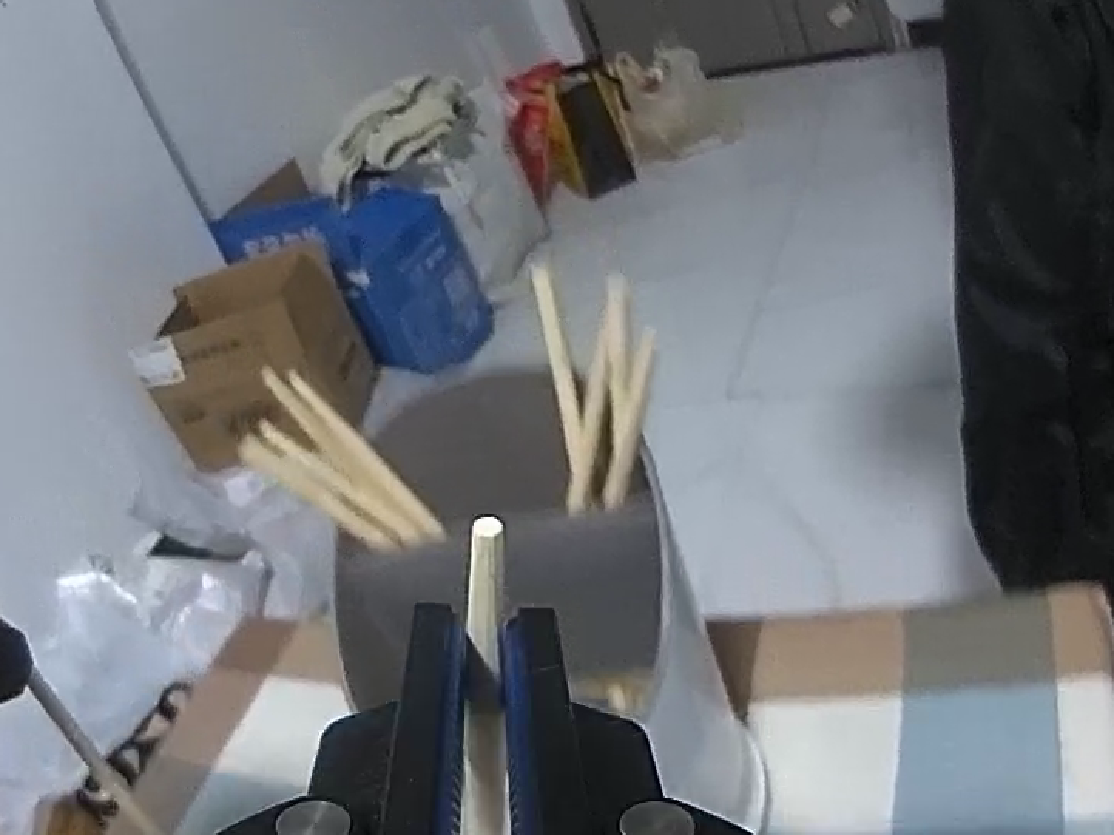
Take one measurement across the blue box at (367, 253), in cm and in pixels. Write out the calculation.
Real span: about 46.9 cm
Edge pixels: (263, 184), (489, 334)
Span in pixels = sqrt((489 - 263)^2 + (334 - 184)^2) = 271 px
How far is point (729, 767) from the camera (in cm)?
29.0
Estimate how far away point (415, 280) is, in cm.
146.6
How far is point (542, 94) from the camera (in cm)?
190.7
